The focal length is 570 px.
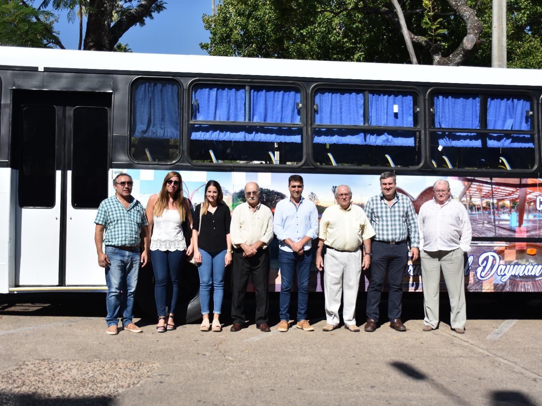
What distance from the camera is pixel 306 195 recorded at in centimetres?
707

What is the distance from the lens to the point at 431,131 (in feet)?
23.6

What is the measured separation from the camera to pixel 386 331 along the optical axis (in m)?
7.08

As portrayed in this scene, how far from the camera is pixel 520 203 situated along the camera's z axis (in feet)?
23.8

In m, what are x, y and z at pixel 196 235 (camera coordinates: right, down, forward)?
(-0.89, 0.38, 6.83)

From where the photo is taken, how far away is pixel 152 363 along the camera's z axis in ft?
18.0

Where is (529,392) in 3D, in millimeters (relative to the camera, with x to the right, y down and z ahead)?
(2185, 1602, 4820)

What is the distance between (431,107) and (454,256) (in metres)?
1.90

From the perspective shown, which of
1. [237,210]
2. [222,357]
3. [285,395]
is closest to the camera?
[285,395]

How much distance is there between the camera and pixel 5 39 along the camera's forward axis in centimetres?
1227

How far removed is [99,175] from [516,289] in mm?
5443

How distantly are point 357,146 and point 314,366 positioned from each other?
2848 millimetres

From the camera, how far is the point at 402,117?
23.5ft

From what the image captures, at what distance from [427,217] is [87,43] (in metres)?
9.52

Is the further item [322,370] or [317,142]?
[317,142]

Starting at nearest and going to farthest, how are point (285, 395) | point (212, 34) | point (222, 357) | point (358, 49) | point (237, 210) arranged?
point (285, 395) < point (222, 357) < point (237, 210) < point (358, 49) < point (212, 34)

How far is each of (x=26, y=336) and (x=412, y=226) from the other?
15.4 feet

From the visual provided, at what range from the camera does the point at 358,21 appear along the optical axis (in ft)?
61.6

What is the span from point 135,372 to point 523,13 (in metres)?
17.1

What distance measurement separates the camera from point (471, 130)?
7227mm

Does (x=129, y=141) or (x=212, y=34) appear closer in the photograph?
(x=129, y=141)

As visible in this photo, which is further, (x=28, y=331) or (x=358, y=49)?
(x=358, y=49)

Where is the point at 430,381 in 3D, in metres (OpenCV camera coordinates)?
(1.42, 1.59, 5.07)
